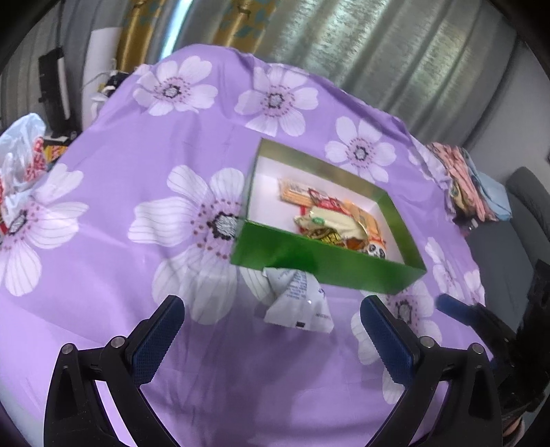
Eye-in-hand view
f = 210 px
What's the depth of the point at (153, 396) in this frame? Depth: 0.108 m.
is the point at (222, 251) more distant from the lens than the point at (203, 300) yes
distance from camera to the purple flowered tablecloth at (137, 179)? I'd estimate 0.243 m.
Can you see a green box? yes
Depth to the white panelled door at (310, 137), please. No white panelled door in view, so I can't say.
